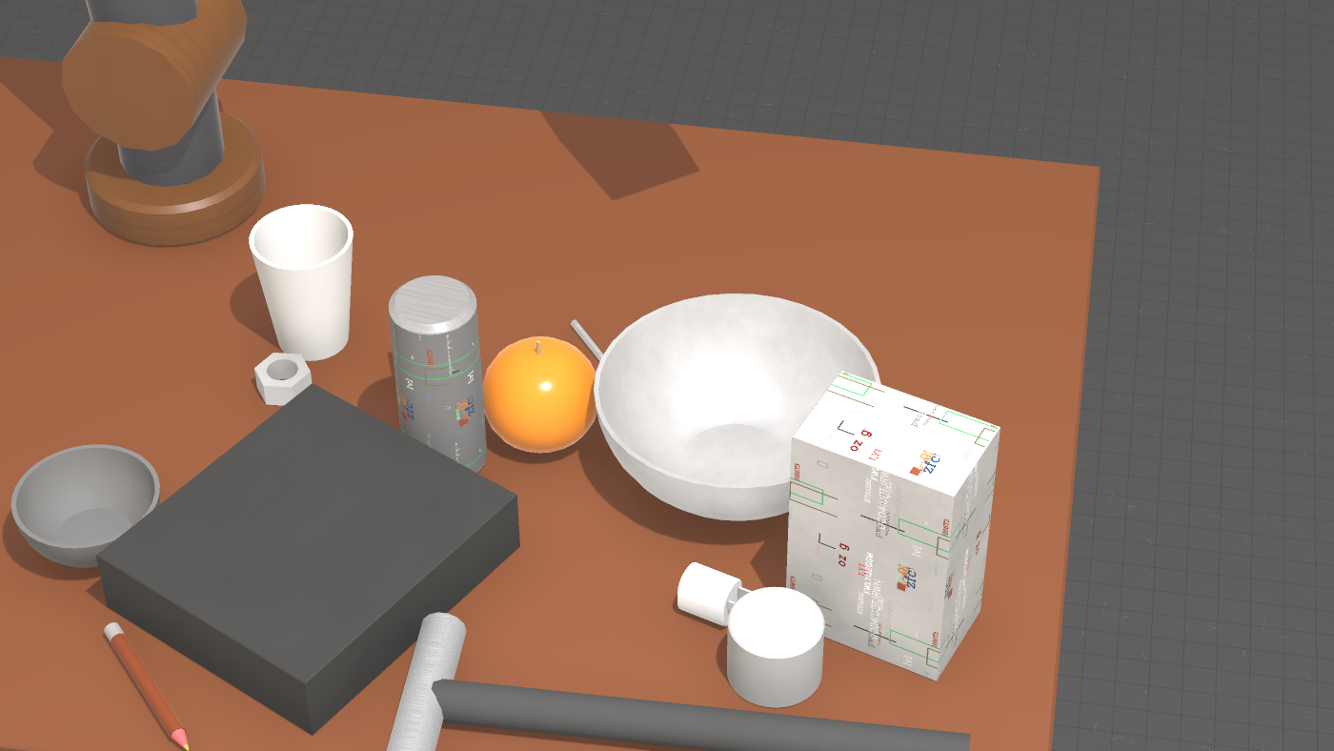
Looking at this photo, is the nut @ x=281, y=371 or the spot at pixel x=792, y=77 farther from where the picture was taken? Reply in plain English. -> Of the pair the nut @ x=281, y=371 and the spot at pixel x=792, y=77, the one farther out is the spot at pixel x=792, y=77.
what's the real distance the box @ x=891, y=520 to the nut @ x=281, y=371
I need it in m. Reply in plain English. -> A straight line from the box @ x=891, y=520 to the nut @ x=281, y=371 would be 0.46 meters long.
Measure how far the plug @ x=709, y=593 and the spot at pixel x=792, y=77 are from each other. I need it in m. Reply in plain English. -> Measured point to point, the plug @ x=709, y=593 and the spot at pixel x=792, y=77 are 1.71 meters apart.
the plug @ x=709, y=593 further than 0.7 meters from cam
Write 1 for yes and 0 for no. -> 1
